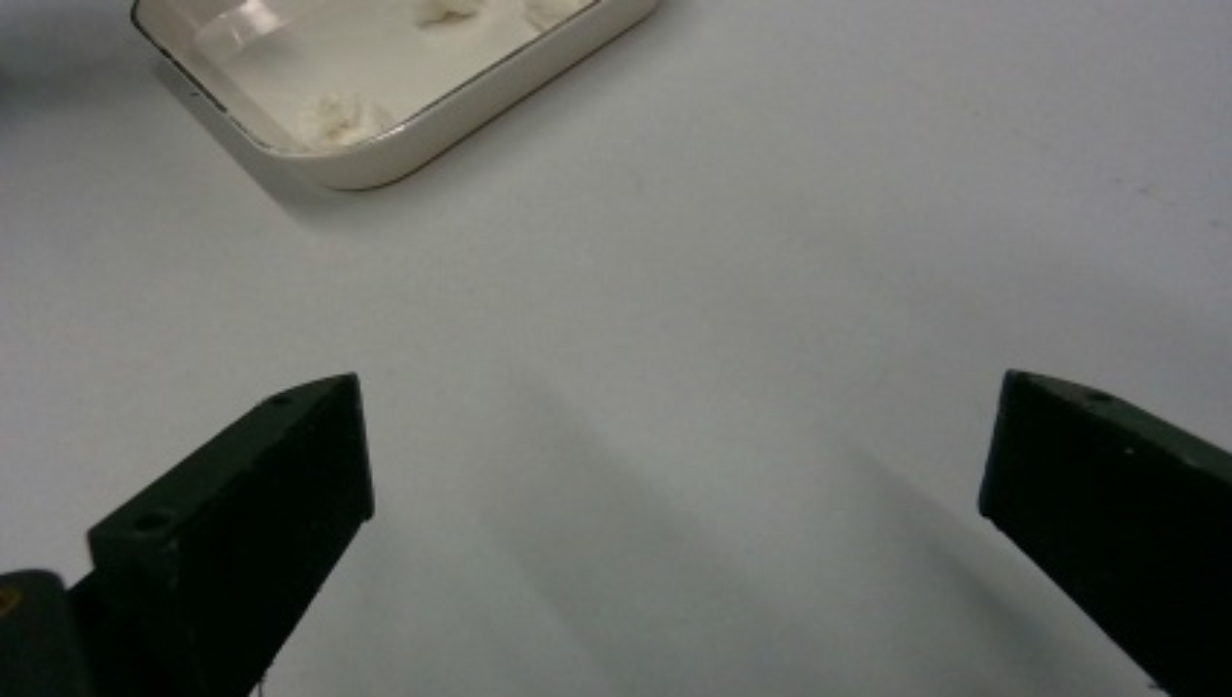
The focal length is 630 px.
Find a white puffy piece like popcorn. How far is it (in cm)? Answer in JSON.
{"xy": [344, 120], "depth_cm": 17.8}
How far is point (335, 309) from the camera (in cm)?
15.2
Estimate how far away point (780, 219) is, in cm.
15.2
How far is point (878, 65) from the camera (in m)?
0.180
